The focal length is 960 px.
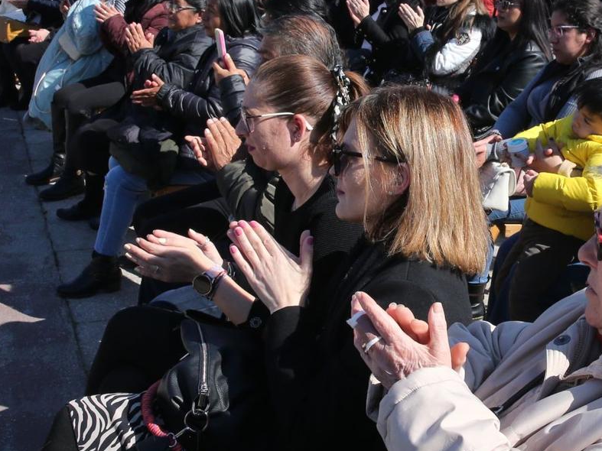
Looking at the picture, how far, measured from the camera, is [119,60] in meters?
6.68

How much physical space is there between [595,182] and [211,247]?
1.36 metres

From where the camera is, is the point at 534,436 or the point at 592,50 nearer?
the point at 534,436

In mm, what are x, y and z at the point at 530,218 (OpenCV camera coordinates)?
(855, -26, 3507)

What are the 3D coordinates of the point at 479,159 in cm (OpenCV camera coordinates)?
(73, -27, 383)

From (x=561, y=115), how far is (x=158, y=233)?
2.28 meters

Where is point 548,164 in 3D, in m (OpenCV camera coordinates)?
(0.92, -0.23, 3.49)

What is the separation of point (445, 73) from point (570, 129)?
211 centimetres

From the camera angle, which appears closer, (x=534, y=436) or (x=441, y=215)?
(x=534, y=436)

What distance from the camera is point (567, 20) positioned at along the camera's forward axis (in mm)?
4310

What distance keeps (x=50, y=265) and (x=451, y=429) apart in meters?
4.14

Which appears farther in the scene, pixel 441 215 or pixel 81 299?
pixel 81 299

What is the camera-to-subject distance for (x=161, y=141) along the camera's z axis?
4.97 meters

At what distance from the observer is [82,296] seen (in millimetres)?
4915

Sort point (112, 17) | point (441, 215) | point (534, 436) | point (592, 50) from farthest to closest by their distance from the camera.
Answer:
point (112, 17), point (592, 50), point (441, 215), point (534, 436)

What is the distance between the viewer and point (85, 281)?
16.2ft

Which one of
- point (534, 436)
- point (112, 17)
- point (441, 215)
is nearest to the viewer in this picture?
point (534, 436)

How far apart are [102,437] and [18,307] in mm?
2546

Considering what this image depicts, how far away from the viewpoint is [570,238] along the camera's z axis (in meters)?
3.37

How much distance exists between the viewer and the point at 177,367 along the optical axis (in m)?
2.37

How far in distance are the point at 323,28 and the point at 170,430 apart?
107 inches

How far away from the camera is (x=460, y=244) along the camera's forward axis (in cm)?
234

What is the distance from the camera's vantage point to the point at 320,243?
264 centimetres
